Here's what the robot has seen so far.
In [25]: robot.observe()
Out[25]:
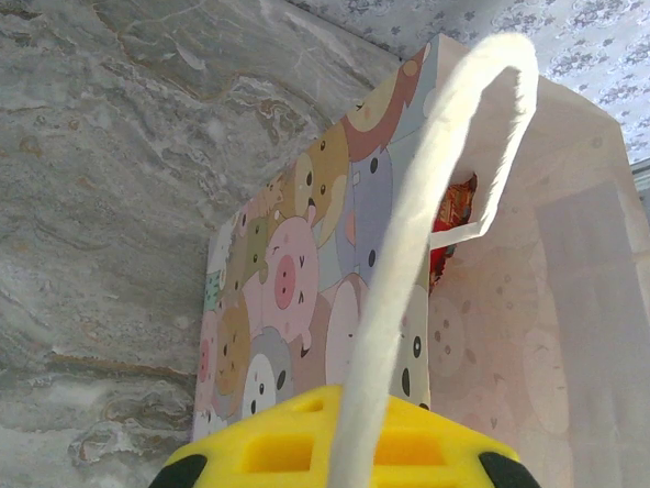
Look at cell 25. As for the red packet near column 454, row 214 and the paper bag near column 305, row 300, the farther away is the red packet.
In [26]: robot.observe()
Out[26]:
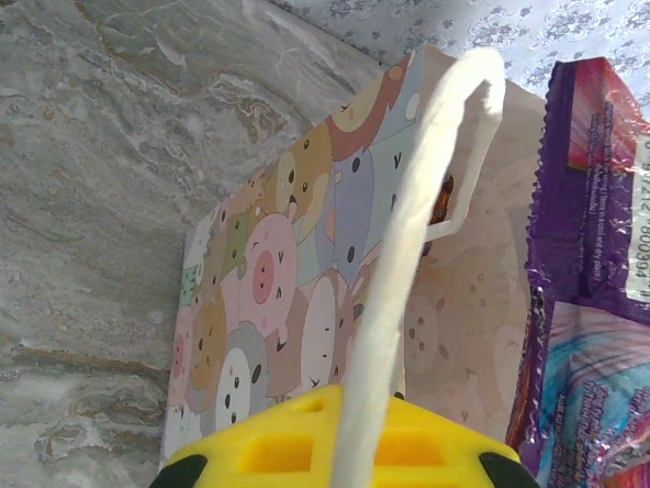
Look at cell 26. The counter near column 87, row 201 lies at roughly 326 mm from the camera.
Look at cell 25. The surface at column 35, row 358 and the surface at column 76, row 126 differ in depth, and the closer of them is the surface at column 35, row 358.
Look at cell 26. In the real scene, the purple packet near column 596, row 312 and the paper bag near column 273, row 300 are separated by 133 mm, point to point.
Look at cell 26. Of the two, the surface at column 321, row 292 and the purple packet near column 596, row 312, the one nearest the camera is the purple packet near column 596, row 312.
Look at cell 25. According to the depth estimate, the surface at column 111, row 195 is 332 mm from the camera.
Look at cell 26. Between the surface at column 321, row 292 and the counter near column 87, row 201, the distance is 250 mm.
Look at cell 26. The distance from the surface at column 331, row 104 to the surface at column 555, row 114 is 409 mm.
